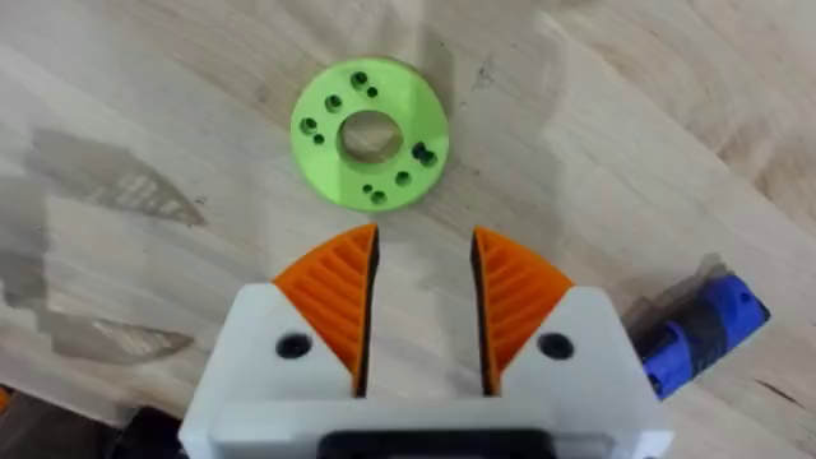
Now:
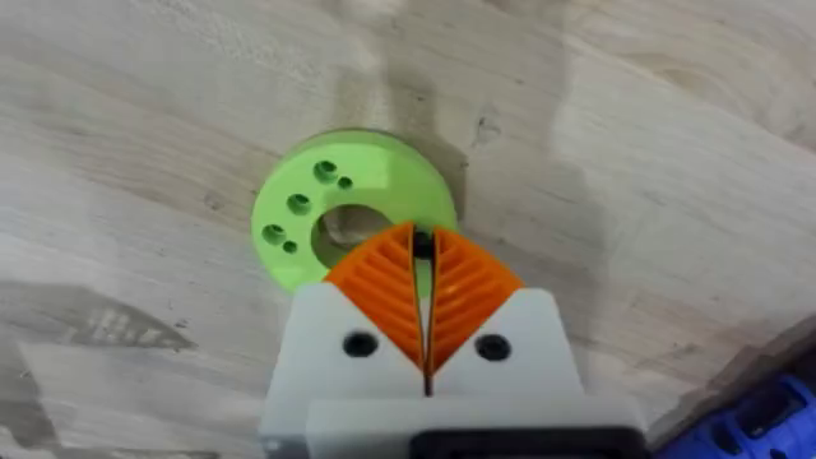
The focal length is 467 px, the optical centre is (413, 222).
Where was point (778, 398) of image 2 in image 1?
[658, 335]
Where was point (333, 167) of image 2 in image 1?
[365, 79]
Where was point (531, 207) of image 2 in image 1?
[504, 147]
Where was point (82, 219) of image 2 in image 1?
[147, 88]
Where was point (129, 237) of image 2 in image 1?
[182, 112]
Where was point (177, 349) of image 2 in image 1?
[190, 225]
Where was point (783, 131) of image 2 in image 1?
[684, 123]
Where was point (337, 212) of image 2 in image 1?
[361, 115]
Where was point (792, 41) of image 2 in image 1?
[695, 57]
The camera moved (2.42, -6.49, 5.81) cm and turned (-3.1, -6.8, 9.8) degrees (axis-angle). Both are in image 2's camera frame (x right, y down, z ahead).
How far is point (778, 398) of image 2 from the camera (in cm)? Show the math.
Match in image 1: (658, 335)
Lens distortion: small
Corrected for the turn = (658, 335) rotated by (3.1, 6.8, -9.8) degrees = (746, 265)
Parallax in y = 265 − 398 = -133 px
Pixels from centre = 265 − 222 = 43 px
Depth = (focal length × move down − pixels from centre × move ahead) / parallax = (467 × (-6.49) − 43 × 5.81) / (-133) = (-3030.83 − 249.83) / (-133) = -3280.66 / (-133) = 24.7 cm
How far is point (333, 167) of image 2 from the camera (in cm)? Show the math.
Match in image 1: (365, 79)
Lens distortion: small
Corrected for the turn = (365, 79) rotated by (3.1, 6.8, -9.8) degrees = (394, 58)
Parallax in y = 58 − 167 = -109 px
Pixels from centre = 58 − 222 = -164 px
Depth = (focal length × move down − pixels from centre × move ahead) / parallax = (467 × (-6.49) − (-164) × 5.81) / (-109) = (-3030.83 − (-952.84)) / (-109) = -2077.99 / (-109) = 19.1 cm
